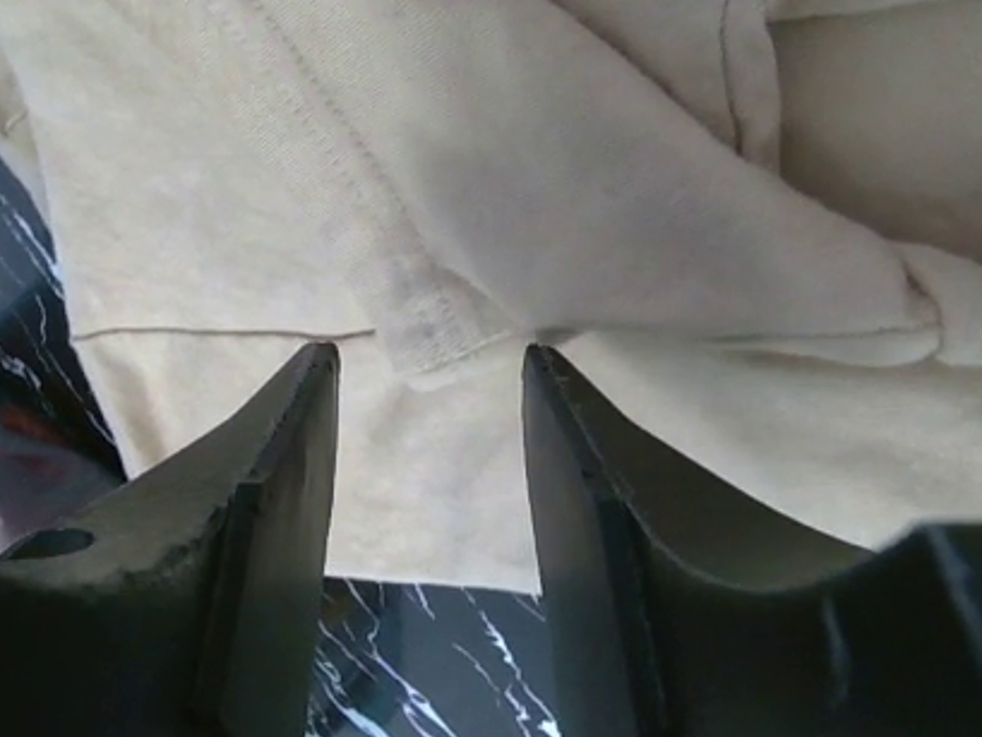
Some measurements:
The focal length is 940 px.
**Which direction and how far sideways to align the fingertips with the tan cloth at (709, 20)?**
Right by 3.8cm

**What's the approach-axis offset to the tan cloth at (709, 20) from the fingertips?**
2.4cm

